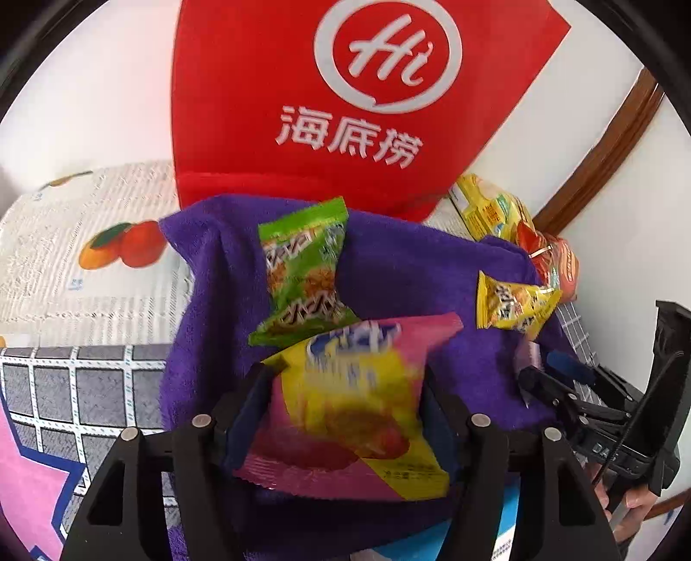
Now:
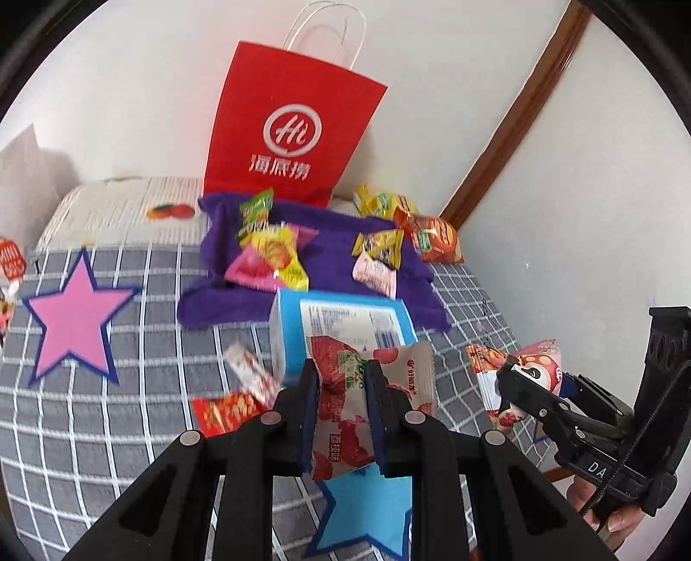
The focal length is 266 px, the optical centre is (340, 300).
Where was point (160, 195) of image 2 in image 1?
[110, 206]
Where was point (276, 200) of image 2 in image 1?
[342, 212]
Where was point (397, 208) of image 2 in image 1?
[522, 224]
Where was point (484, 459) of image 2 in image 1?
on the gripper
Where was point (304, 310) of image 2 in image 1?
out of view
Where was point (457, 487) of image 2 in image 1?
on the gripper
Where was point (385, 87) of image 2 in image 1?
out of view
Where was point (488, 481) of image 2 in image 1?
on the gripper
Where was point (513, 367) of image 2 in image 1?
moved
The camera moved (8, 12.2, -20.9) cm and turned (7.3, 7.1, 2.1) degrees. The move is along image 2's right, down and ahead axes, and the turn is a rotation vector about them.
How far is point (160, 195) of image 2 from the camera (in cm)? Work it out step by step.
In image 1: (110, 206)
Lens distortion: too large to triangulate
Depth ≈ 35.0 cm
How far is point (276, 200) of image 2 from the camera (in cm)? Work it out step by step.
In image 1: (342, 212)
Lens distortion: too large to triangulate
Depth ≈ 39.8 cm
